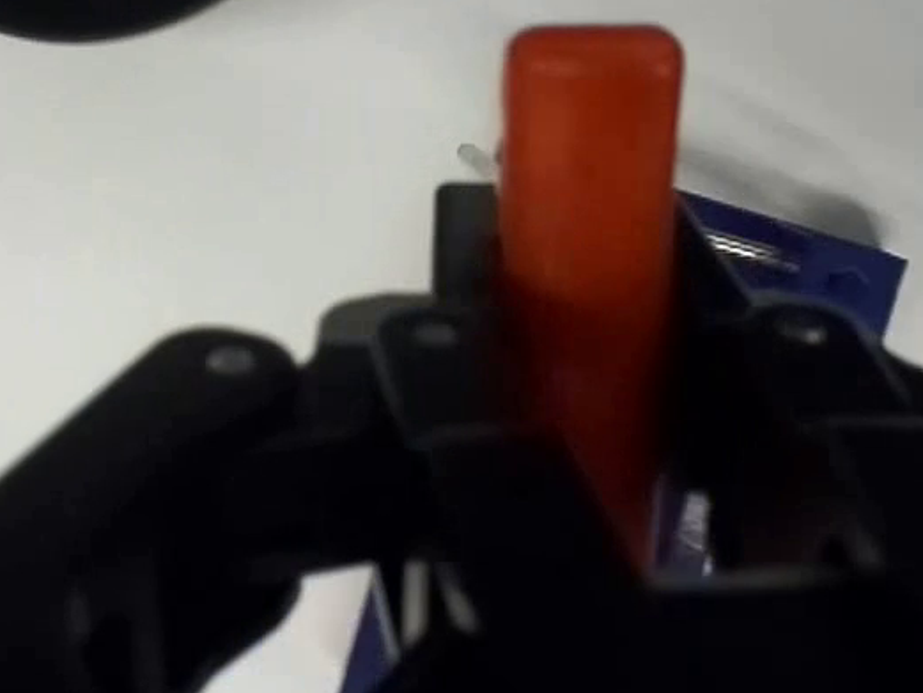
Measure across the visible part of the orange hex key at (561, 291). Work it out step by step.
Actual size ≈ 1.9 cm
Opposite edges: (500, 288), (670, 297)
Size in pixels = √((670 − 500)² + (297 − 288)²) = 170 px
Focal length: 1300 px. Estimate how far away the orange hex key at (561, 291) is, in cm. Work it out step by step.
Distance from the camera = focal length × actual size ÷ size in pixels = 1300 × 1.9 ÷ 170 = 14.5 cm
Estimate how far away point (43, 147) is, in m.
0.481
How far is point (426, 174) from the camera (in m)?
0.455
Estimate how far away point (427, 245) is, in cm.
45.6
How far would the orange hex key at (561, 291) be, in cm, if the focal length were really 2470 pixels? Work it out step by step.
Distance from the camera = focal length × actual size ÷ size in pixels = 2470 × 1.9 ÷ 170 = 27.6 cm
